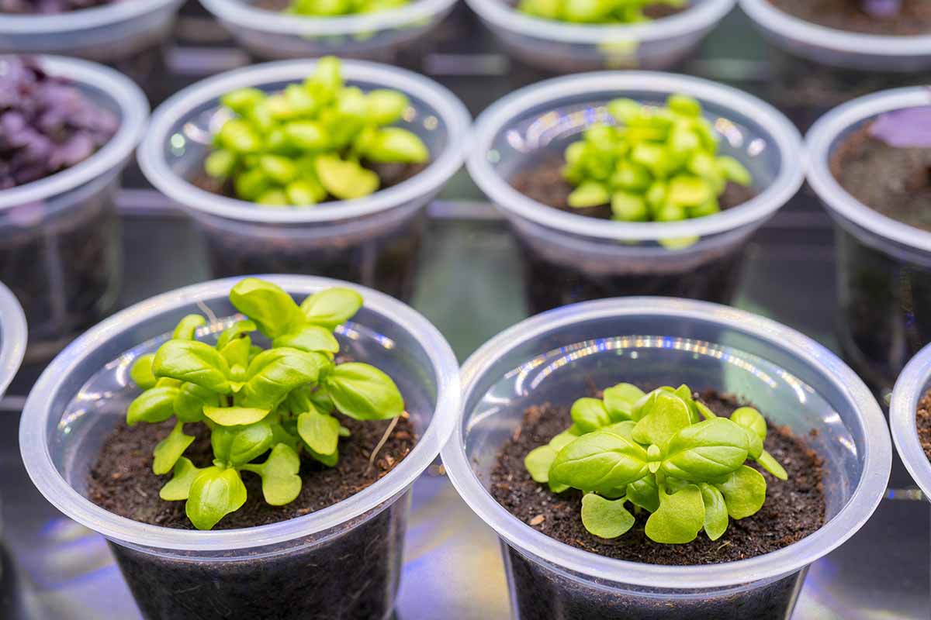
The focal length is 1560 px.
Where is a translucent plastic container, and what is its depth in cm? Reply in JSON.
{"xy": [326, 225], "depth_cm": 45.2}
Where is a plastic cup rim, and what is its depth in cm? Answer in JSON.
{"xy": [680, 573], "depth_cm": 33.5}
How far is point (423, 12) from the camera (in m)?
0.544
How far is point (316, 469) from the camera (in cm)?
37.9
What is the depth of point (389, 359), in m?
0.405
